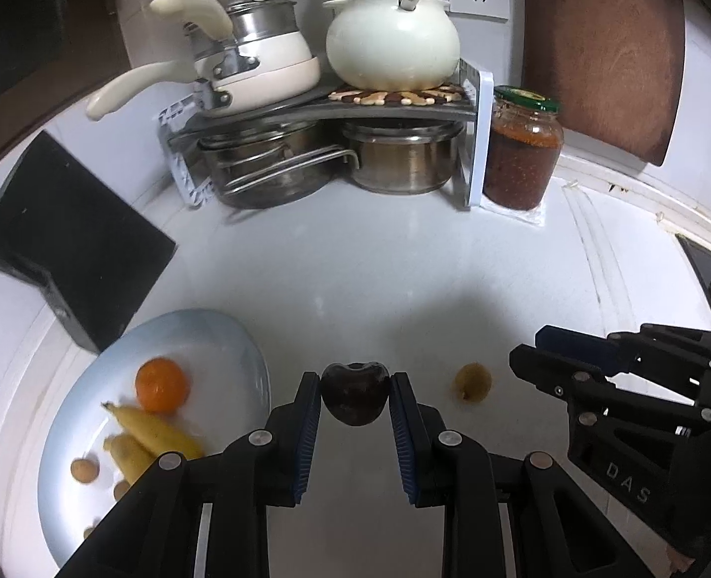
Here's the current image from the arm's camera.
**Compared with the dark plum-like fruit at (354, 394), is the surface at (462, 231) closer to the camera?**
No.

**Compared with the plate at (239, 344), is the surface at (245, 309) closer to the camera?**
No.

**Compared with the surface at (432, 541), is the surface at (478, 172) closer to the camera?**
No.

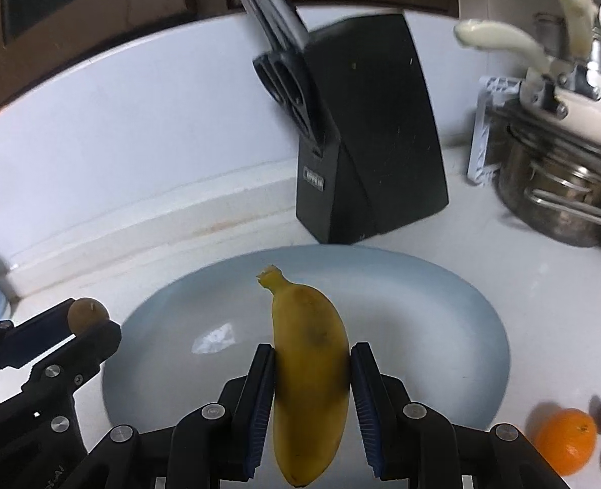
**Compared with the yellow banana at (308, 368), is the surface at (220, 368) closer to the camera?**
No.

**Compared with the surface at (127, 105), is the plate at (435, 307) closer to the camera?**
Yes.

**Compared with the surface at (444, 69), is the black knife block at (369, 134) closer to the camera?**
Yes.

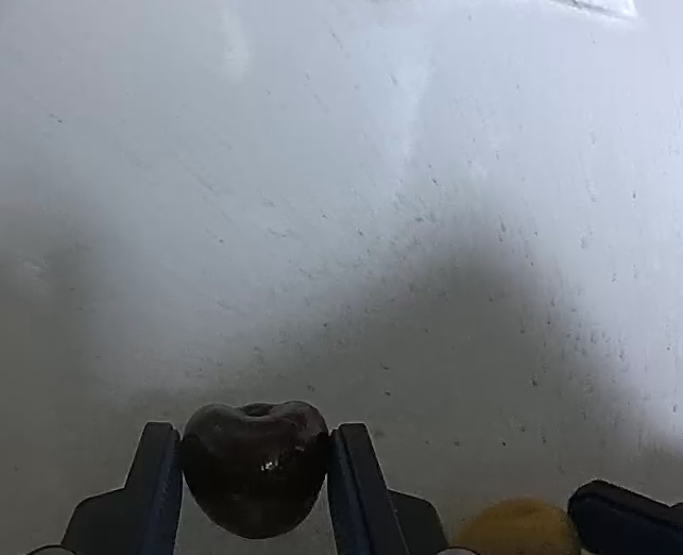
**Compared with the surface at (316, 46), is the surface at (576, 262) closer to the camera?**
Yes.

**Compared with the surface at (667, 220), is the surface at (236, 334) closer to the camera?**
Yes.

